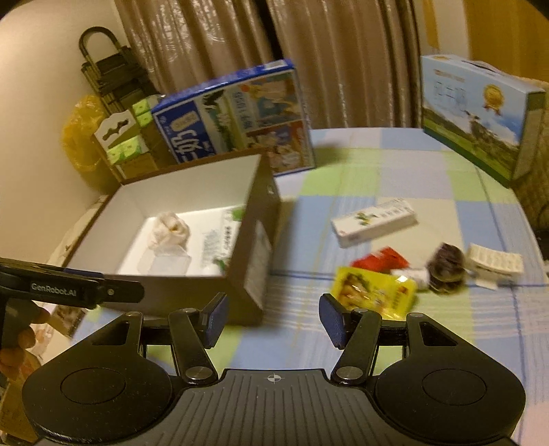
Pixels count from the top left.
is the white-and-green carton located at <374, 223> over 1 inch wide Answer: yes
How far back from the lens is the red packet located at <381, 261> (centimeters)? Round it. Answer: approximately 31 centimeters
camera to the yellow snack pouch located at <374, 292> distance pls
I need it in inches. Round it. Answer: approximately 11 inches
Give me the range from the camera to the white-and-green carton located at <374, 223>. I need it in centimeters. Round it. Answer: approximately 35 centimeters
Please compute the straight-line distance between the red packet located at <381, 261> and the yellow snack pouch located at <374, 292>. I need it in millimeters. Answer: approximately 43 millimeters
